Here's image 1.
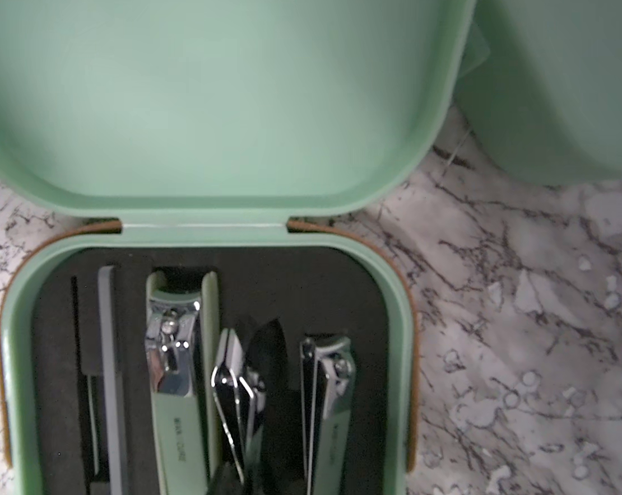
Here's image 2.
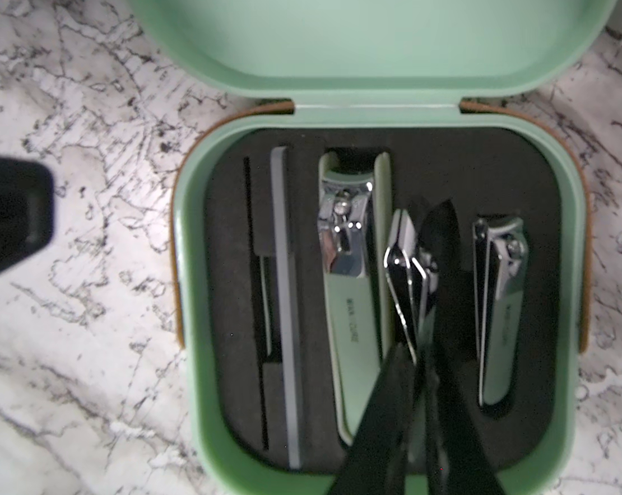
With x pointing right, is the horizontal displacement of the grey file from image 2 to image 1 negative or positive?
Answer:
Negative.
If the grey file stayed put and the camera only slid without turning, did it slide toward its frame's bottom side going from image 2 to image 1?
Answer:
No.
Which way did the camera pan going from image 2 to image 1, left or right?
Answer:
Right.
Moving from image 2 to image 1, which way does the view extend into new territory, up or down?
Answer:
Up.
